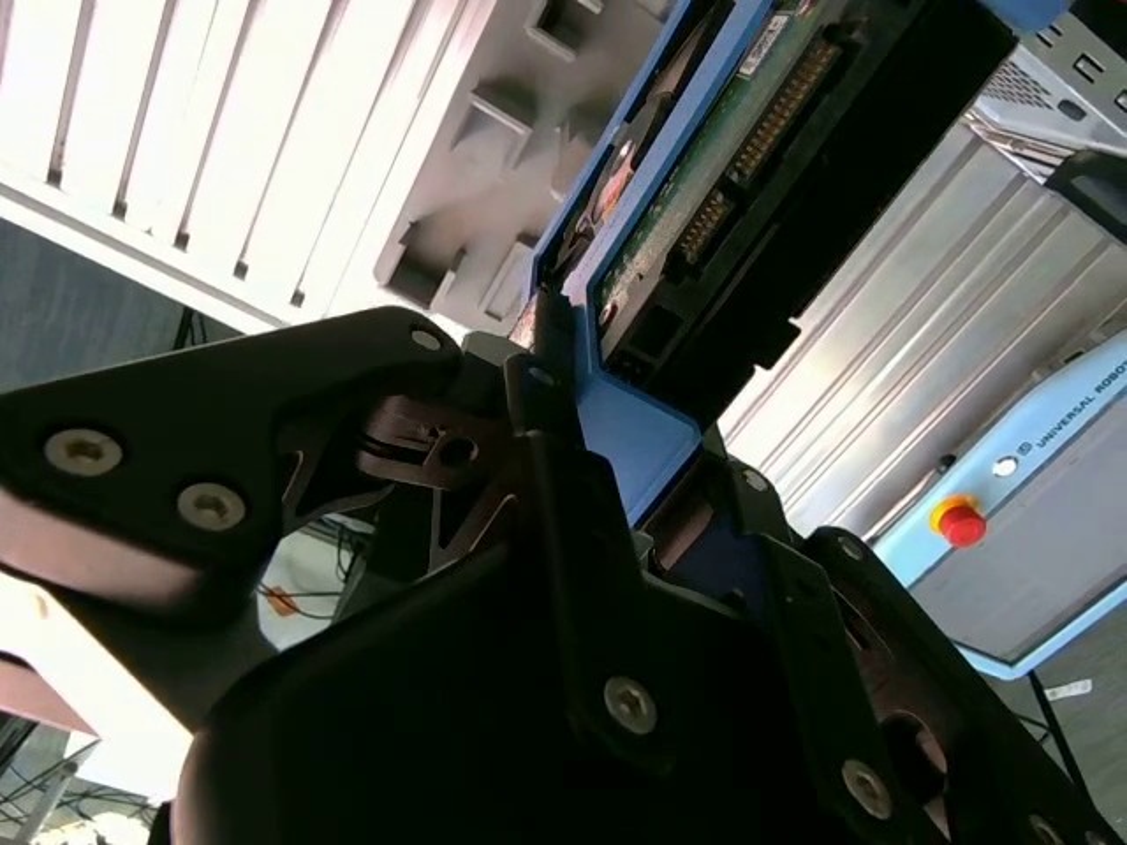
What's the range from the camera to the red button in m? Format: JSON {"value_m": 0.488}
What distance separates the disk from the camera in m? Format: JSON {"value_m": 0.123}
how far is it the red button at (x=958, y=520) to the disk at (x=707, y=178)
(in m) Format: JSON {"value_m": 0.459}
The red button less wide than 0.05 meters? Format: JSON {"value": true}
